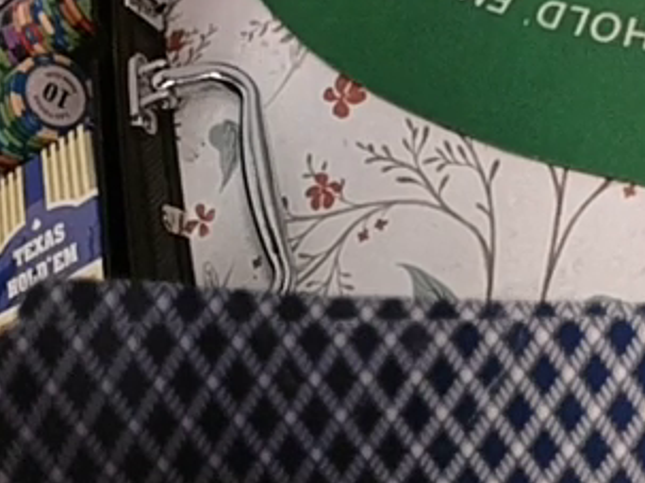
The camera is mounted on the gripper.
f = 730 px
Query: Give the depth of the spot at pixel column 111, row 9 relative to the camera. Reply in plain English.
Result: Around 270 millimeters.
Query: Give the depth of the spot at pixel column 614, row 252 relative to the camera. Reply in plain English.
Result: Around 187 millimeters.
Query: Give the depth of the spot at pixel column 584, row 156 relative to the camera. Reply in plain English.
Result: Around 197 millimeters.
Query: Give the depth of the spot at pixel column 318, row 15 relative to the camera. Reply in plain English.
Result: Around 260 millimeters.
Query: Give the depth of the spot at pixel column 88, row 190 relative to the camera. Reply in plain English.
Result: Around 251 millimeters.
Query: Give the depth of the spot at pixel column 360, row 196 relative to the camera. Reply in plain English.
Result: Around 230 millimeters.
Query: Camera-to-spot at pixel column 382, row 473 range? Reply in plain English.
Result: It's about 48 millimeters away.
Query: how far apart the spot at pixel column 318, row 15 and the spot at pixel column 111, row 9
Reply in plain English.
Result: Roughly 82 millimeters in a straight line.
